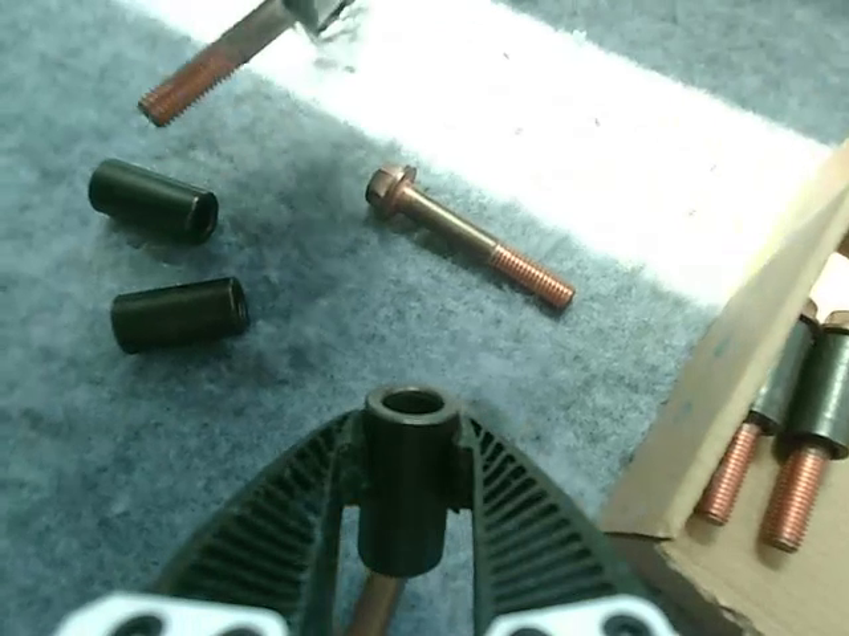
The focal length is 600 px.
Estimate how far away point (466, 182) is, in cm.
20.9
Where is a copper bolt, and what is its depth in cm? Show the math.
Position in the image: (390, 192)
Endpoints: (373, 177), (557, 277)
Span in the image = √((557 - 373)² + (277 - 177)²) = 209 px
Real span ≈ 6.7 cm
Depth = focal length · real span / span in the image = 600 · 6.7 / 209 = 19.2 cm
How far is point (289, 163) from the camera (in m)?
0.207
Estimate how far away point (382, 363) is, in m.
0.185
